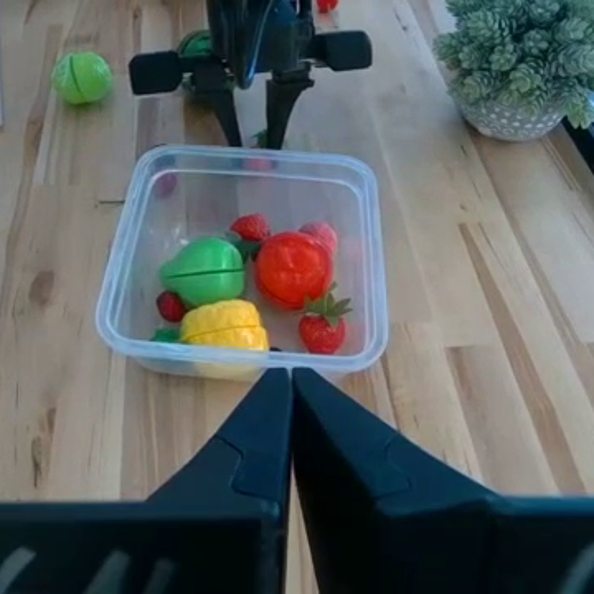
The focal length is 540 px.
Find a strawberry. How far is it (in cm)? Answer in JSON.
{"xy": [324, 329], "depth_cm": 36.0}
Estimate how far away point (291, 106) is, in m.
0.431
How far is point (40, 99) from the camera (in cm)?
52.3
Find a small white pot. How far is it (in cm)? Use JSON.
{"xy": [504, 122], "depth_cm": 46.5}
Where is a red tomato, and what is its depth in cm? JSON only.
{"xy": [294, 263], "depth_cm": 36.5}
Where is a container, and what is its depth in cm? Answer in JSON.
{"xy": [198, 187], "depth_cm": 40.6}
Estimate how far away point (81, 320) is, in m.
0.384
